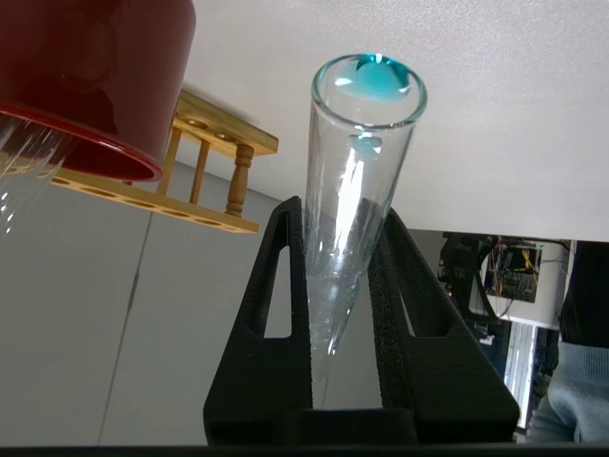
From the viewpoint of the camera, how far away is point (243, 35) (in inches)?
8.39

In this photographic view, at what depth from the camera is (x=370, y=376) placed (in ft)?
2.89

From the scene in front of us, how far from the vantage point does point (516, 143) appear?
0.917ft

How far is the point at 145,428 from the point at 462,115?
524 mm

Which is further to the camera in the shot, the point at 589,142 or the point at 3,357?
the point at 3,357

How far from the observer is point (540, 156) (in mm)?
293

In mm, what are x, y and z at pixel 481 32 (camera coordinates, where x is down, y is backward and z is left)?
(-85, -176, -77)

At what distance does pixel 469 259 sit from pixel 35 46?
8.938 feet

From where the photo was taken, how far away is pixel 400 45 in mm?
197

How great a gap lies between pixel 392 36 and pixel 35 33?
0.15 metres

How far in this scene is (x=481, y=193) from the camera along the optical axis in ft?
1.37

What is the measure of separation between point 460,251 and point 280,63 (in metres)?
2.49

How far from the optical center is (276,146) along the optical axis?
370 mm

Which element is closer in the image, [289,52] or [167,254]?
[289,52]

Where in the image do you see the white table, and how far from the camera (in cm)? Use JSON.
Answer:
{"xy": [533, 115], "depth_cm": 23.7}

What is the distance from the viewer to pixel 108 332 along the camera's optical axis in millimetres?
488

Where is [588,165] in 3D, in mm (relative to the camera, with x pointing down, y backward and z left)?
(-45, -291, -203)

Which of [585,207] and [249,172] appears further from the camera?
[249,172]
